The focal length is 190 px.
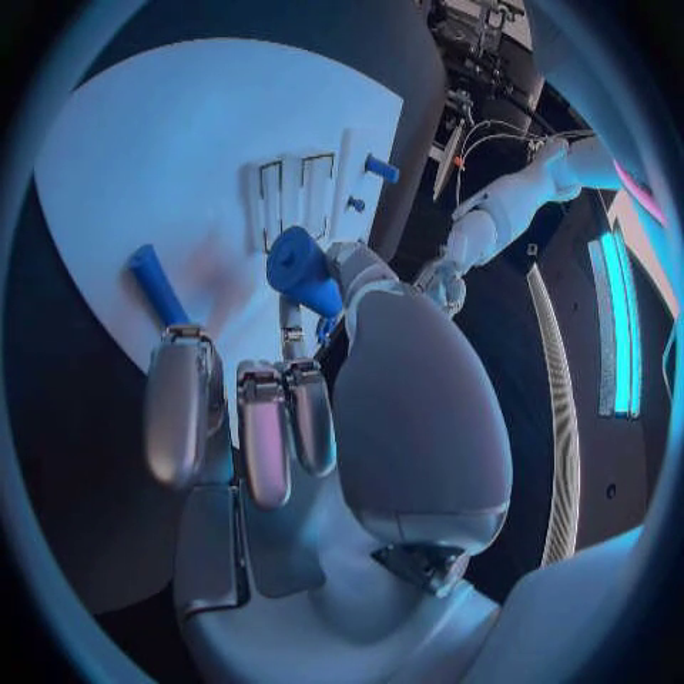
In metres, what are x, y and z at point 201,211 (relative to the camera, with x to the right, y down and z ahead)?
(-0.080, -0.060, 0.086)

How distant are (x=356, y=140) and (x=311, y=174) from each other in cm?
9.4

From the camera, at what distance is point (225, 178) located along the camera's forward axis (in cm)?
8.8

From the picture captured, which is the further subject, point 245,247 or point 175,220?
point 245,247

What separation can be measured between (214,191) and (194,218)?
0.017 m

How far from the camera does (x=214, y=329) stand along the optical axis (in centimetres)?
13.6

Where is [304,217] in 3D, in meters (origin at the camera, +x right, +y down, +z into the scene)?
(-0.028, -0.084, 0.149)

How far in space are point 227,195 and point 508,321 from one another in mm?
2026

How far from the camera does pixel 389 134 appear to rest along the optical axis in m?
0.221

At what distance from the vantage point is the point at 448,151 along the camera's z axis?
41.80 inches

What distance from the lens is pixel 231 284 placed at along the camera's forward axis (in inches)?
5.25

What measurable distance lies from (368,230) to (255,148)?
28.2cm

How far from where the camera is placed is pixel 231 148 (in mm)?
81

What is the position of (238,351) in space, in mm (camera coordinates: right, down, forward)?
(-98, 9, 175)

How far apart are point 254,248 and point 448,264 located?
384mm

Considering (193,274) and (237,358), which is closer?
(193,274)

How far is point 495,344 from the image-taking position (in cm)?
118.5

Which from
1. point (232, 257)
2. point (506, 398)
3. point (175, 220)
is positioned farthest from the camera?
point (506, 398)

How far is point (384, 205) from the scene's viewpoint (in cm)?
36.6

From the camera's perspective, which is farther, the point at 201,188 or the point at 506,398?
the point at 506,398

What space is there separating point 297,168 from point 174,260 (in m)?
0.094

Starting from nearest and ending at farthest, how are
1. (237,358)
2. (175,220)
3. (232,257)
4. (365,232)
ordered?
1. (175,220)
2. (232,257)
3. (237,358)
4. (365,232)

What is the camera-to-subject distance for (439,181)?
1.288 meters
